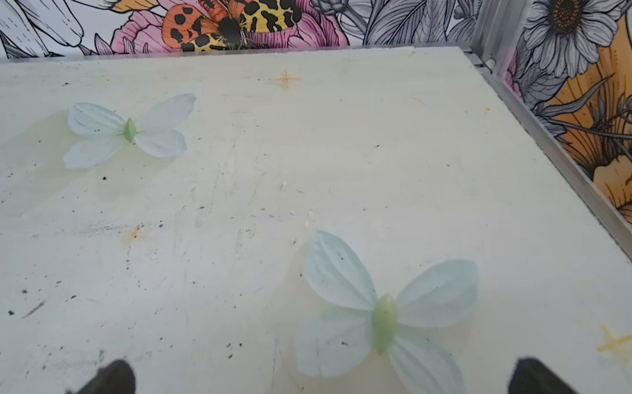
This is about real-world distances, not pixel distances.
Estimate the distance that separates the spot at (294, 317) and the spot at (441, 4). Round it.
around 0.39 metres
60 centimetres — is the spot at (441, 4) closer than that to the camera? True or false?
true
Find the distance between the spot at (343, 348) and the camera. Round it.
around 0.21 metres
